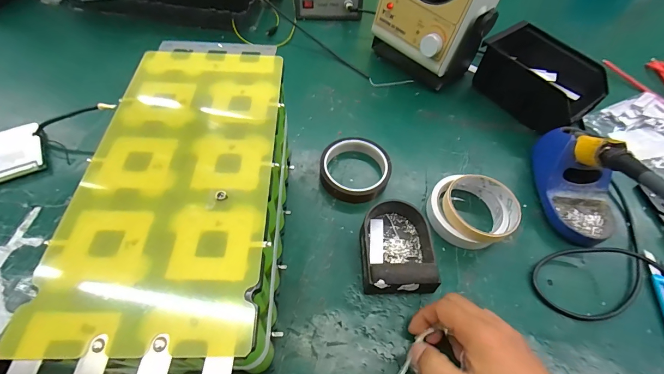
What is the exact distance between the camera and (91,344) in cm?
18.3

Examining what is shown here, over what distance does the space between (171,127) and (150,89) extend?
52 mm

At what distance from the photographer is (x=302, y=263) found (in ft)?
1.19

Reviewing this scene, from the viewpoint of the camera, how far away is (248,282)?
20.8cm

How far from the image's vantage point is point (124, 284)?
20.2cm

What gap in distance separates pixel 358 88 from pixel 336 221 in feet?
0.81

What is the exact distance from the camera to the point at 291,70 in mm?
533

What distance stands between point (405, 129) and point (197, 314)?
0.39 meters

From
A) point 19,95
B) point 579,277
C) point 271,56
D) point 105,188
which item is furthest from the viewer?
point 19,95

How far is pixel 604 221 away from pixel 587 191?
40 mm

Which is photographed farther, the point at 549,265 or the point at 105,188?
the point at 549,265

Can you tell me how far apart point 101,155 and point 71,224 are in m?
0.06

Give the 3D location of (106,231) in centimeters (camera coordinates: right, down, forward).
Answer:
(-15.4, 3.0, 22.1)

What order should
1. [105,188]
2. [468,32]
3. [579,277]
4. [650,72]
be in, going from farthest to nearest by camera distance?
1. [650,72]
2. [468,32]
3. [579,277]
4. [105,188]

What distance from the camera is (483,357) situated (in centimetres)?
25.1

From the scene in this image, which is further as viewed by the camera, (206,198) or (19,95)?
(19,95)

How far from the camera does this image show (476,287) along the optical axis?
358mm

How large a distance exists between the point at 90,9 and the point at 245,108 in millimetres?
582

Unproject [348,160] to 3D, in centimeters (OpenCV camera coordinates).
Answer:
(2.3, -3.7, 44.9)

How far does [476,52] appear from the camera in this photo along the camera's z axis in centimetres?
51.3

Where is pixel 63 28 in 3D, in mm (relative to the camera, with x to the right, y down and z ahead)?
(-484, -286, 584)

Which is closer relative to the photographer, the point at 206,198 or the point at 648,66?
the point at 206,198

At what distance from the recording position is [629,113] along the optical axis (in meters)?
0.50
